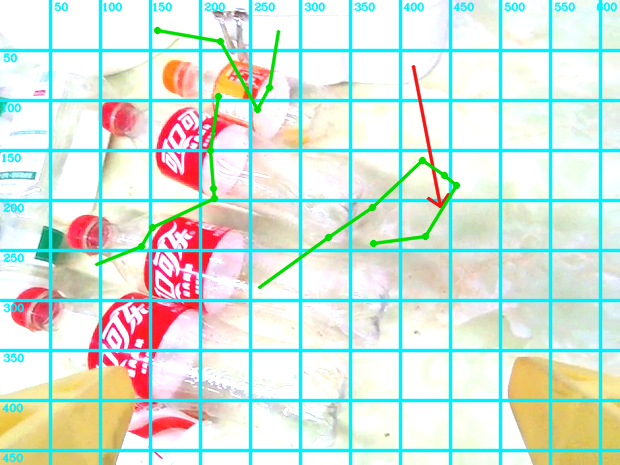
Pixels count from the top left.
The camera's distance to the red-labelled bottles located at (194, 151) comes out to 27.9 centimeters.
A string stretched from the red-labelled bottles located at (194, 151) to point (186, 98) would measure 8.9 centimeters.
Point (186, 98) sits 33.8 centimeters from the camera.
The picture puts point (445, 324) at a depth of 27.3 centimeters.
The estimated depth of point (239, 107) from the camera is 30.2 centimeters.
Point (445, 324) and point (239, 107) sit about 22.9 centimeters from each other.
